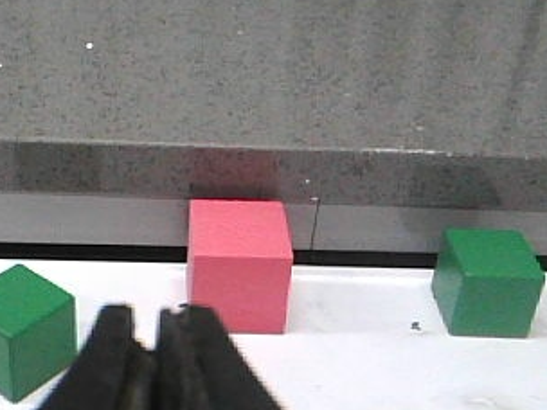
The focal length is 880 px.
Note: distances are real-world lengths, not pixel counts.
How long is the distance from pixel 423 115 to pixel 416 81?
0.055 m

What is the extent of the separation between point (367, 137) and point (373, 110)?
1.53 inches

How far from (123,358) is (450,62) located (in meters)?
0.618

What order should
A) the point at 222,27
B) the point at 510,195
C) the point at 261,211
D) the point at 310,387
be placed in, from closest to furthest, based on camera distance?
the point at 310,387 < the point at 261,211 < the point at 510,195 < the point at 222,27

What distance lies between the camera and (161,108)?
584 millimetres

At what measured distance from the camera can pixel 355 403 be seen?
50.9 cm

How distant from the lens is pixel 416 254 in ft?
2.036

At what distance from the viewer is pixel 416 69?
67.1 centimetres

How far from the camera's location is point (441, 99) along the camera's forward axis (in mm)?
630

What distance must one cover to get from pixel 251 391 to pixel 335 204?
1.607ft

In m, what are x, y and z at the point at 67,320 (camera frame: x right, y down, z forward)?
(-0.114, 0.065, 0.485)

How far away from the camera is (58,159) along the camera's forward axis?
54.5cm

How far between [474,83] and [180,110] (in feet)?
0.719

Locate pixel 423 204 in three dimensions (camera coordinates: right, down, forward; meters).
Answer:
(0.096, -0.001, 0.590)

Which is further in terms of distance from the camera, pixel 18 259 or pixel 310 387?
pixel 18 259

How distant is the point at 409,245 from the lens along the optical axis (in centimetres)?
61.4

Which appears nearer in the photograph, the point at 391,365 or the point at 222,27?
the point at 391,365

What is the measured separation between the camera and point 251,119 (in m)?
0.583

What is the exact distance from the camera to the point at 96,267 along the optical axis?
22.93 inches

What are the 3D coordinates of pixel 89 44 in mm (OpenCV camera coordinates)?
(-141, -124, 663)

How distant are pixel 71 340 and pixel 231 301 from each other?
9.8cm

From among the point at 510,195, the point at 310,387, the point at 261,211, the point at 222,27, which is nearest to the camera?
the point at 310,387

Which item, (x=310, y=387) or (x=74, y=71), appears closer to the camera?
(x=310, y=387)
